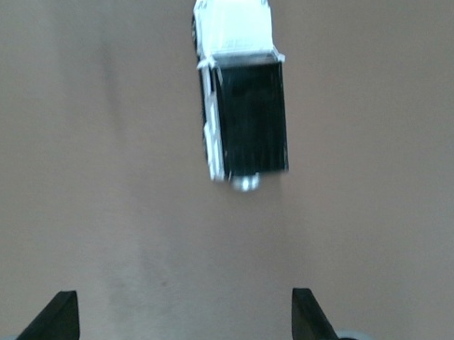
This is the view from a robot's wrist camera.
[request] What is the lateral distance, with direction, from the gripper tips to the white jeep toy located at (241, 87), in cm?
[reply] 2.9 cm right
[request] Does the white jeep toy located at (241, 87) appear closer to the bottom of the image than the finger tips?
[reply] no
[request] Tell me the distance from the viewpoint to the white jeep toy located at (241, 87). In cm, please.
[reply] about 21.4 cm
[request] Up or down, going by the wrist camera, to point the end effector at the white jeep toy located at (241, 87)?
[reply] up
